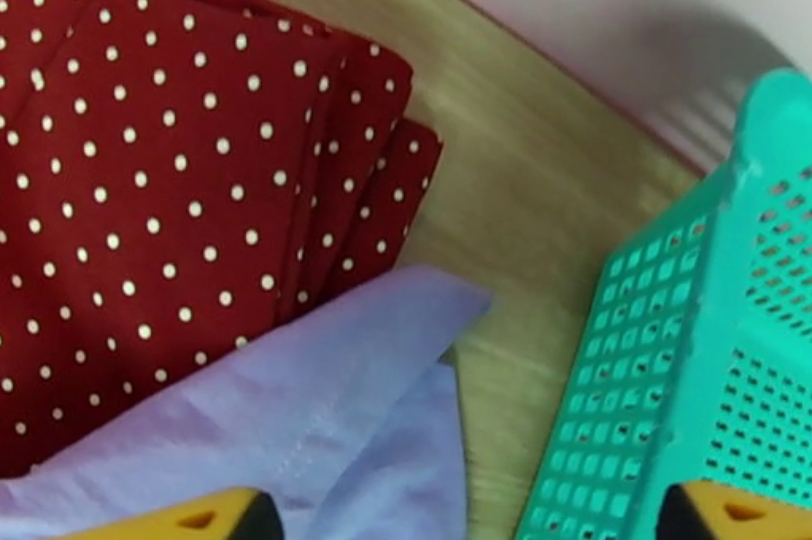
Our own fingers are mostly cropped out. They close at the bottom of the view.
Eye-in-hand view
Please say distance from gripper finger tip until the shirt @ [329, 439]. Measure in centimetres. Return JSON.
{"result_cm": 9.8}
